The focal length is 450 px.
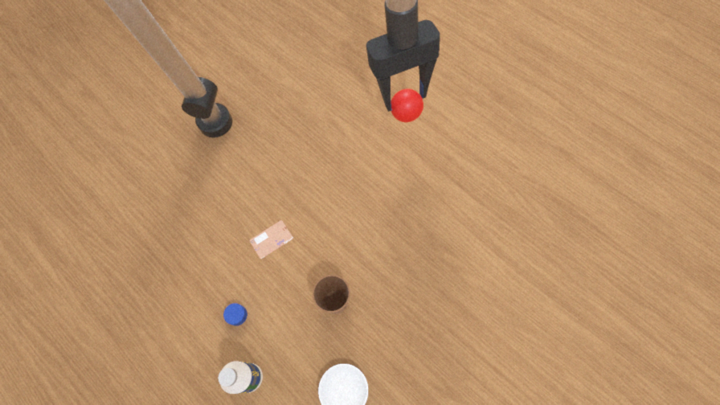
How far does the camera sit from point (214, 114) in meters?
1.067

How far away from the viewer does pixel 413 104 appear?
0.917 meters

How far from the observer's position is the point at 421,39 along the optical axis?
789mm

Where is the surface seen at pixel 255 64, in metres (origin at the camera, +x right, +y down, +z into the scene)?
(-0.279, -0.370, 1.197)

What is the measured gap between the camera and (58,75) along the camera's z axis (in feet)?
3.977

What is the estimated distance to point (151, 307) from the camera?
0.965m

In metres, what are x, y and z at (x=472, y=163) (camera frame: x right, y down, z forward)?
(0.268, -0.093, 1.060)

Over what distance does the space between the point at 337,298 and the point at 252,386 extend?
0.236m

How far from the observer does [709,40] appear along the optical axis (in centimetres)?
116.3

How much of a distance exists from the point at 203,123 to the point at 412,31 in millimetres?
590

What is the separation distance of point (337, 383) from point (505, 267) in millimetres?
428

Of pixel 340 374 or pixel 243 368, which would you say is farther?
pixel 340 374

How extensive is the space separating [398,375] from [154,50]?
0.791 m

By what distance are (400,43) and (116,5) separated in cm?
48.3

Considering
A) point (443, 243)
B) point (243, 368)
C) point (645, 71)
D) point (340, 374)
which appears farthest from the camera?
point (645, 71)

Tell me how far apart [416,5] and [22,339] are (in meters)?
1.042

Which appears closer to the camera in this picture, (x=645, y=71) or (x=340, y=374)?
(x=340, y=374)

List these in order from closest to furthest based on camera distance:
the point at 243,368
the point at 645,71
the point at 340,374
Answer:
the point at 243,368 → the point at 340,374 → the point at 645,71

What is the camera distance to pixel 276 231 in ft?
3.338

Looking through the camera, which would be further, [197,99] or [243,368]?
[197,99]

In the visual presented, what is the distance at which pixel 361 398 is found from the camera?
0.867 m

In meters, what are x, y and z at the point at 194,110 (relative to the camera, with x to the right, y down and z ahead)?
(-0.376, -0.210, 1.016)

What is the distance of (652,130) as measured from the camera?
1072 mm
